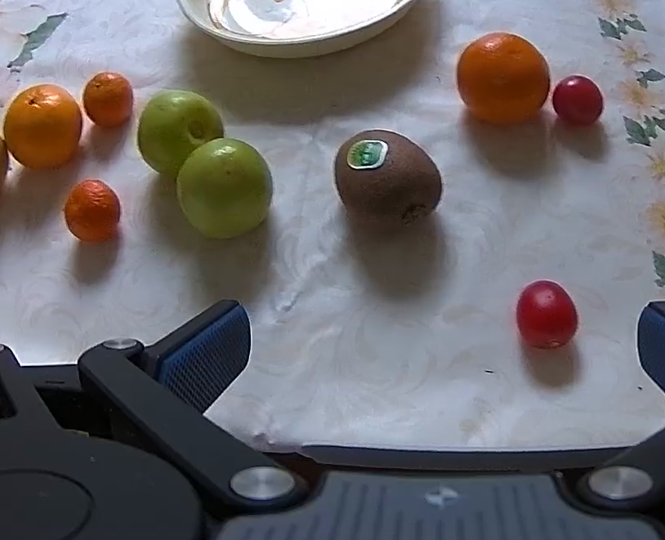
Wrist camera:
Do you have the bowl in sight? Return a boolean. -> True
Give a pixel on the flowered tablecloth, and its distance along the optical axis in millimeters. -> x=513, y=329, 291 millimeters
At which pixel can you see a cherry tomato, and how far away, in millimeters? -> x=577, y=100, 326 millimeters
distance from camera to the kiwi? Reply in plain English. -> Measured from the camera, the kiwi is 297 millimeters away.
